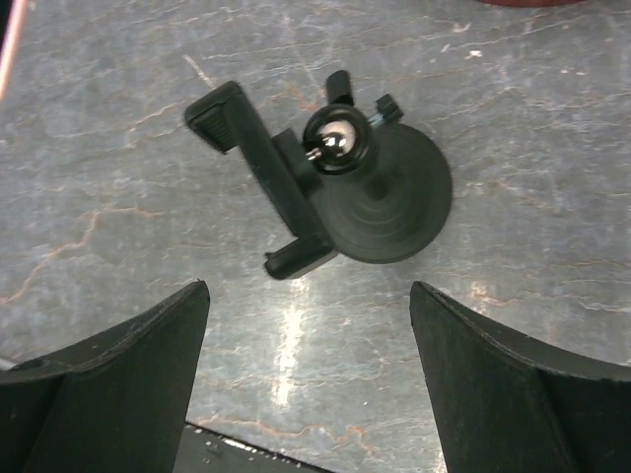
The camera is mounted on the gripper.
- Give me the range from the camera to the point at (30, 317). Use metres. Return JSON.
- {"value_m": 0.398}
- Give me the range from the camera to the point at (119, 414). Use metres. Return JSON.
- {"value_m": 0.081}
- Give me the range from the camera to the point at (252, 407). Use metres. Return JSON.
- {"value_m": 0.334}
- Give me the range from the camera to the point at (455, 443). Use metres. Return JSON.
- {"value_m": 0.103}
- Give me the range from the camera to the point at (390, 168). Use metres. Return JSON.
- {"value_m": 0.289}
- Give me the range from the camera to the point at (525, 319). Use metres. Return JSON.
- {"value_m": 0.282}
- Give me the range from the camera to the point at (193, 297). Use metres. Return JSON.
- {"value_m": 0.130}
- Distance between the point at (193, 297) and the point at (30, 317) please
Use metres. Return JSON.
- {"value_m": 0.377}
